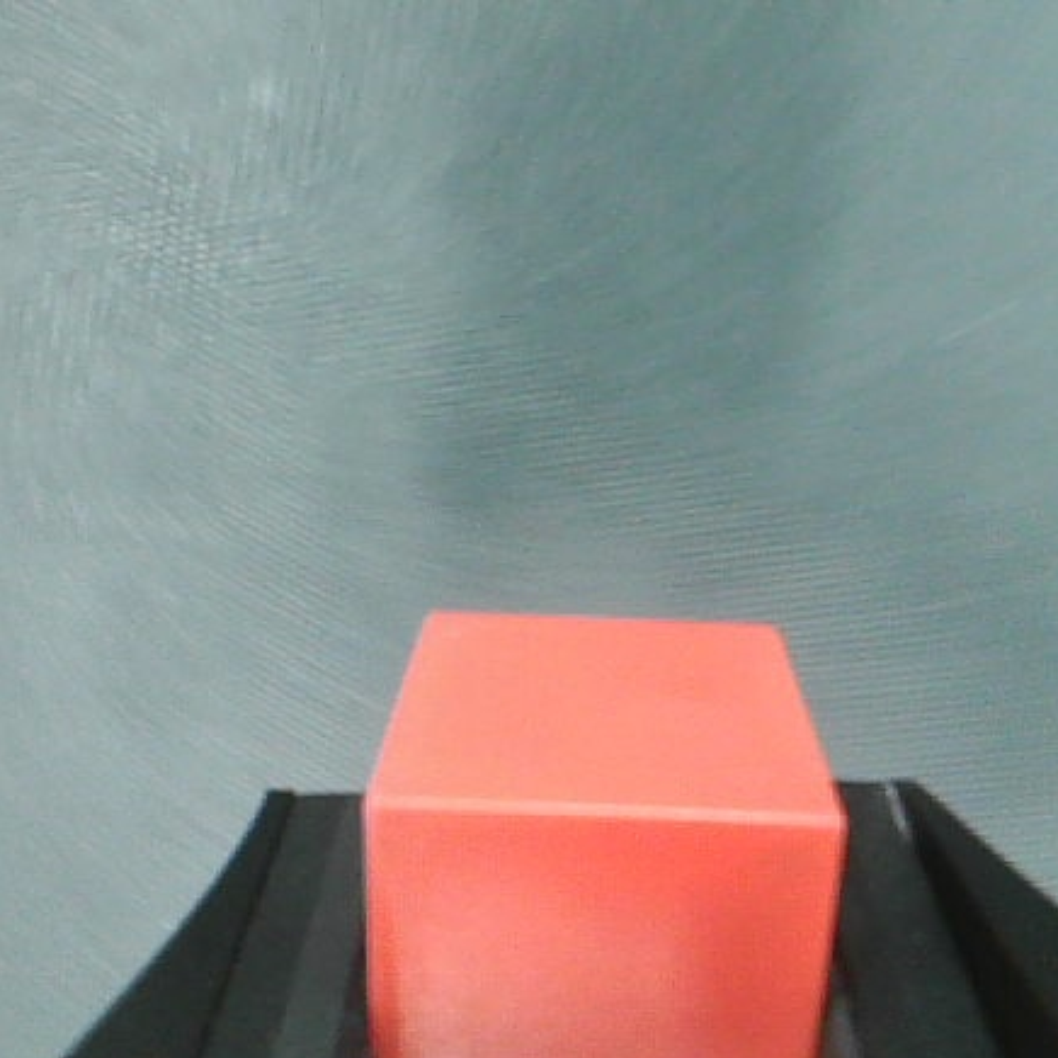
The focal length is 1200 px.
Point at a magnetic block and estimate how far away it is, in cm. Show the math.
Position in the image: (607, 826)
Edge pixels: (367, 889), (835, 889)
Apparent span = 835 - 367 = 468 px
True span: about 3.5 cm
Depth = focal length * true span / apparent span = 1200 * 3.5 / 468 = 9.0 cm
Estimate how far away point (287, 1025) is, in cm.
8.3
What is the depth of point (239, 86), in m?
0.196
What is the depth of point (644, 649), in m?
0.114
